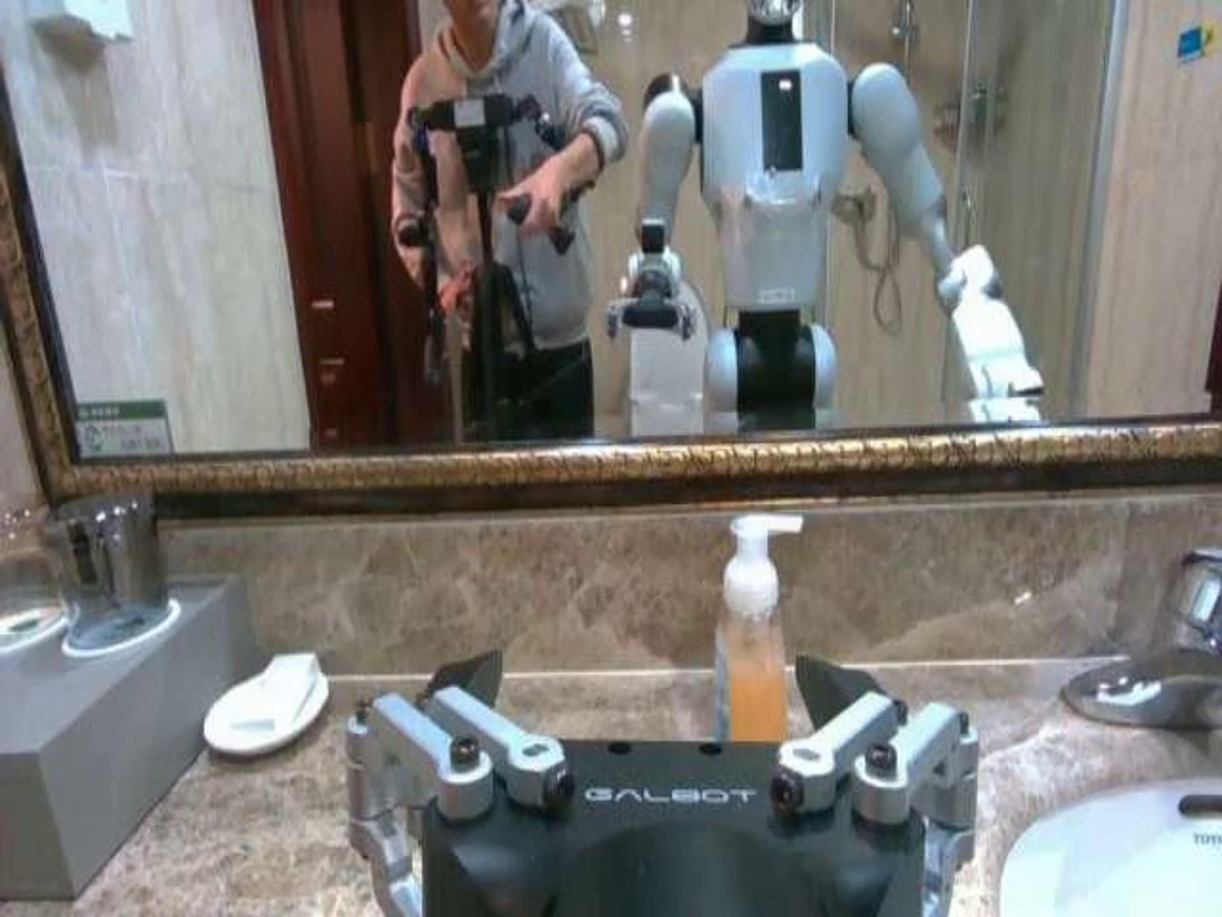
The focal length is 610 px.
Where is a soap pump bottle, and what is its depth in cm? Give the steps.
Pixel: (753, 705)
Edge pixels: (719, 625), (780, 630)
Size in the image = sqrt((780 - 719)^2 + (630 - 625)^2) = 61 px
True size ≈ 3.9 cm
Depth = focal length * true size / size in the image = 610 * 3.9 / 61 = 39.0 cm
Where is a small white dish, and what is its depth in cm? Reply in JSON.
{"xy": [226, 736], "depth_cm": 43.2}
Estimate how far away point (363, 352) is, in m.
1.511
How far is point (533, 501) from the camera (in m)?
0.481
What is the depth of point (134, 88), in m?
0.683
